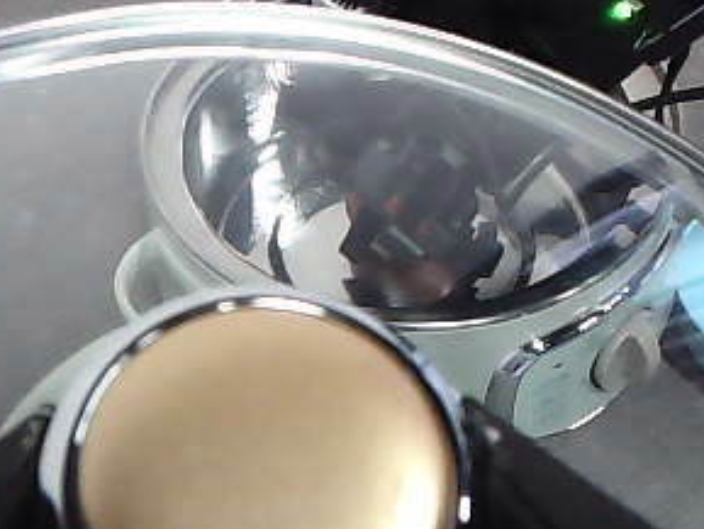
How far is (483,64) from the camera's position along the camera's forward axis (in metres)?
0.210

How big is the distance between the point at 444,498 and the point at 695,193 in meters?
0.114

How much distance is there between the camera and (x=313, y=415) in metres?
0.109

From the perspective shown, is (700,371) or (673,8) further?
(700,371)

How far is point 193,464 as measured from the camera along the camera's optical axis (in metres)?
0.105

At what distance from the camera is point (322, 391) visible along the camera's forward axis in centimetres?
11.1

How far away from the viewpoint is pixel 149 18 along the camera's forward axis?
198 millimetres

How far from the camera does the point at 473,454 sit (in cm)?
11.7

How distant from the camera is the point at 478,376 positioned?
372 millimetres

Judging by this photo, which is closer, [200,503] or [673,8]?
[200,503]

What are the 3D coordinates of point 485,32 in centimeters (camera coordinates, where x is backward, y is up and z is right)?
(-41.6, 8.7, 5.0)

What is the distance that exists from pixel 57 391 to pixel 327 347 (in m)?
0.051

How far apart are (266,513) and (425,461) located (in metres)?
0.016

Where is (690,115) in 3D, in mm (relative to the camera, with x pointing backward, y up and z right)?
(-671, 88, 199)

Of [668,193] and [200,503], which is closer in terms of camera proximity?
[200,503]

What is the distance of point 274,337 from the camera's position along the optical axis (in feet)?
0.374

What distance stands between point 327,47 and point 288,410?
0.114 metres

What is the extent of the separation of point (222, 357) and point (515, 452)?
0.031 metres

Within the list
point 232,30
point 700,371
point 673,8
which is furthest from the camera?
point 700,371

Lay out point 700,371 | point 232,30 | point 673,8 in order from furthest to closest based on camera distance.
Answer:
point 700,371, point 673,8, point 232,30

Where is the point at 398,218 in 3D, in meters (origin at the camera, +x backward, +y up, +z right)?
(-0.257, 0.011, 0.011)

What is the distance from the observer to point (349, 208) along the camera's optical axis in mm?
252

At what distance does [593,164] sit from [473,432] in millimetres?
109
